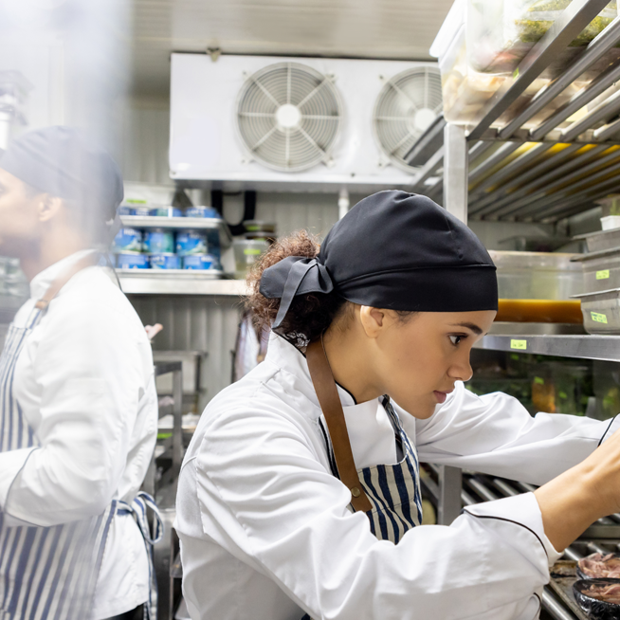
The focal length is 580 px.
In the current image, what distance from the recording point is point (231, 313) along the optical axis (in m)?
3.17

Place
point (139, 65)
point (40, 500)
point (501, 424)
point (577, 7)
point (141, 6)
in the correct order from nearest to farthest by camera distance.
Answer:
point (577, 7) < point (40, 500) < point (501, 424) < point (141, 6) < point (139, 65)

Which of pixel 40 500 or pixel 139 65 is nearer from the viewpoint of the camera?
pixel 40 500

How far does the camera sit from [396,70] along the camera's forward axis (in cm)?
279

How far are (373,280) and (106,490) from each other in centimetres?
84

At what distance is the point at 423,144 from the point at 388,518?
1.57m

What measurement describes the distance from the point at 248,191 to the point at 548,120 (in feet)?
6.77

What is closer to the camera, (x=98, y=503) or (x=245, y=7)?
(x=98, y=503)

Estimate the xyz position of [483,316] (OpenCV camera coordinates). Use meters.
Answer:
(0.27, 0.01, 0.92)

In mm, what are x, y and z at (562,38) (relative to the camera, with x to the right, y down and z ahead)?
(402, -432, 946)

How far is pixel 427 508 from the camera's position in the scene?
2101 millimetres

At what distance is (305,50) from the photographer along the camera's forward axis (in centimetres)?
285

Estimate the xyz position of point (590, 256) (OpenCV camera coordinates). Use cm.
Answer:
(52, -10, 108)

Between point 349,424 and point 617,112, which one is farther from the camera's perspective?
point 617,112

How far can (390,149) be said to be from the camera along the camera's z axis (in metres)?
2.76

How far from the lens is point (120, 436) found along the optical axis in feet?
4.39

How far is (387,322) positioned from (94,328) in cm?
65

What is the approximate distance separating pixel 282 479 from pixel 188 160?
2.24m

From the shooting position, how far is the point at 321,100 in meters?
2.75

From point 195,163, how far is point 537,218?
1722 mm

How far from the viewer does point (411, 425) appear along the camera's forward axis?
126 centimetres

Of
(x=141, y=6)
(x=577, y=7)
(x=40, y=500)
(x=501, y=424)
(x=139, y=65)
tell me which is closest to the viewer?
(x=577, y=7)

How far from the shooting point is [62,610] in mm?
1170
